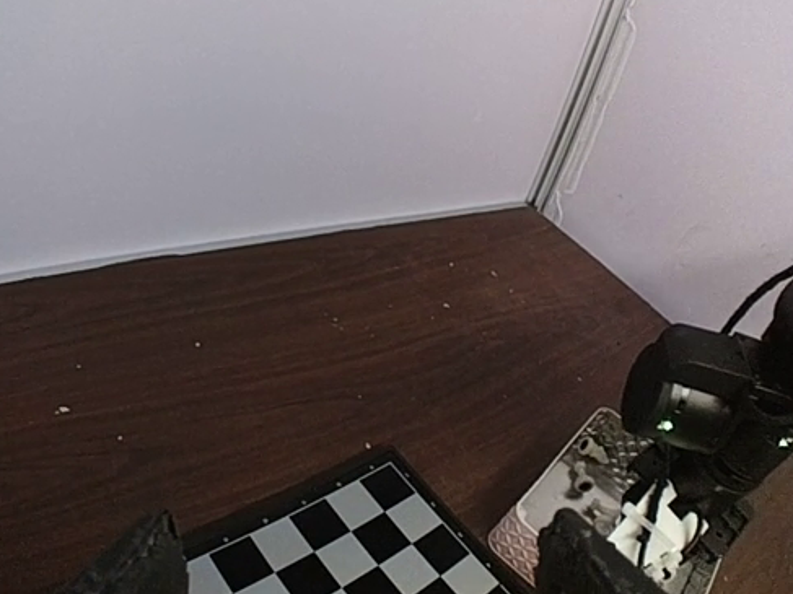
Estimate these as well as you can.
Prompt: how to center the jaws on the black-and-pale checked board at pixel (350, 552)? left or right, up or down, how much
Response: Left 0.01 metres, down 0.23 metres

Prompt: What forward distance along the tool axis separates the fingertips from the black-and-pale checked board?
Response: About 0.16 metres

